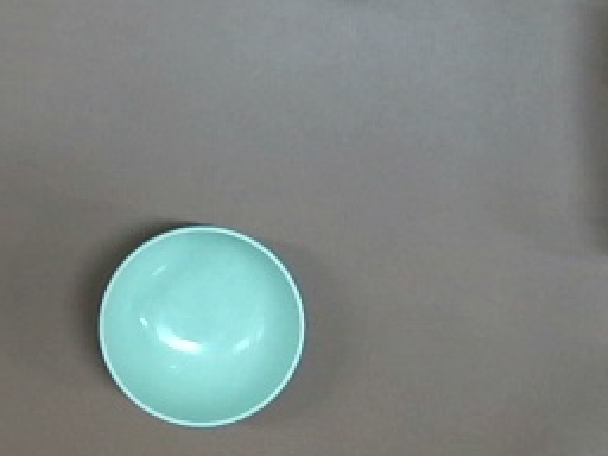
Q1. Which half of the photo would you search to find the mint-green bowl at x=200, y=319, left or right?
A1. Left.

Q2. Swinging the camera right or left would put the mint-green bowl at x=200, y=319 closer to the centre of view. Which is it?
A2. Left.

